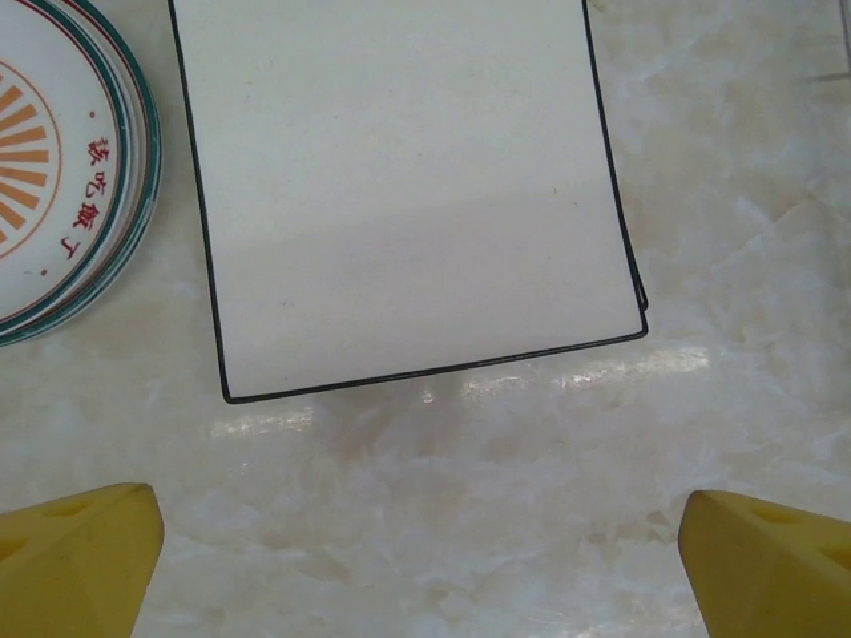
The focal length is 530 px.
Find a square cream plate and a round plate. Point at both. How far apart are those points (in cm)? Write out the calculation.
Square cream plate: at (412, 206), depth: about 25.9 cm
Round plate: at (63, 118), depth: about 25.6 cm
Difference in the image plane: about 17.9 cm
Depth difference = 25.9 - 25.6 = 0.3 cm
Straight-line distance = sqrt(difference in the image plane^2 + depth difference^2) = sqrt(17.9^2 + 0.3^2) = 17.9 cm
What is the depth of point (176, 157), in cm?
29.0
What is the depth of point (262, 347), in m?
0.25
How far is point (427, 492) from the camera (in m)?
0.29
